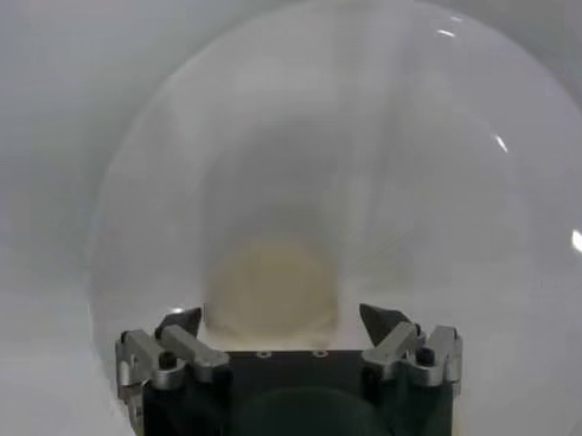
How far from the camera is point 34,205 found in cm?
21.7

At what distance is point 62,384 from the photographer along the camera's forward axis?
22.6 centimetres

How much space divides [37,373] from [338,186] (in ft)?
0.705

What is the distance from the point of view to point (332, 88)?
0.223 m

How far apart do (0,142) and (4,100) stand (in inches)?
0.96

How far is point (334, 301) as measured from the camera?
24.0 cm

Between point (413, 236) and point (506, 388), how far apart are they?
0.118m

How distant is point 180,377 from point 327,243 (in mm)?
123

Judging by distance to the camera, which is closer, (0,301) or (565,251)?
(0,301)

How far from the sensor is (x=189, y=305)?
22.9cm

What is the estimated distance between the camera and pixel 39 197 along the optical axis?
21.8 centimetres

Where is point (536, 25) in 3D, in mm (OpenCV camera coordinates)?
(148, -117, 247)

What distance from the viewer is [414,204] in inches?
9.50

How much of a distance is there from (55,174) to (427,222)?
0.223 meters

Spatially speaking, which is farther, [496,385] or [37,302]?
[496,385]

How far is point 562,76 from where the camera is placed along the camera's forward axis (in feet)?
0.825

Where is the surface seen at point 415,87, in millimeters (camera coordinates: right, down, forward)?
(71, -75, 229)

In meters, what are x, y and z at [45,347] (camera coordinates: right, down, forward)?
(-0.148, 0.078, 0.224)

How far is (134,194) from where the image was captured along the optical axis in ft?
0.691

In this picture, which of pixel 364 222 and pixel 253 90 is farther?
pixel 364 222

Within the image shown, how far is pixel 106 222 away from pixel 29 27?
0.119 metres
